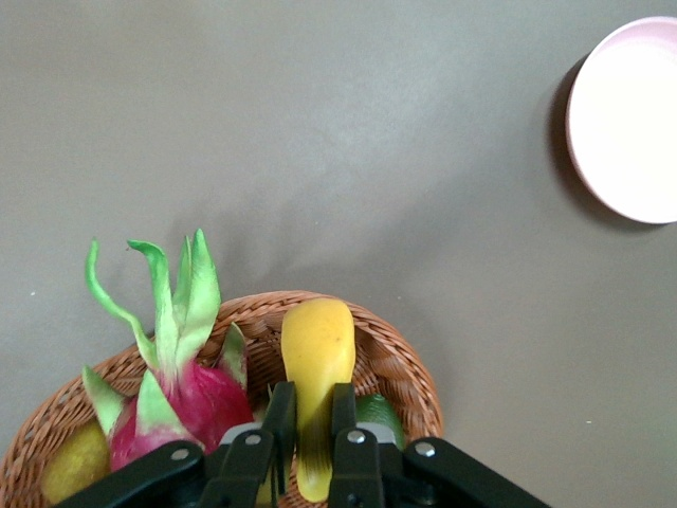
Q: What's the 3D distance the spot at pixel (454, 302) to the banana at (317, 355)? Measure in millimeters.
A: 261
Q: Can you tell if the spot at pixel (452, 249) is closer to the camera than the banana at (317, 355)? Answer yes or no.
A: No.
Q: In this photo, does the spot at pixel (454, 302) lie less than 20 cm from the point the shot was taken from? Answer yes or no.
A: No.
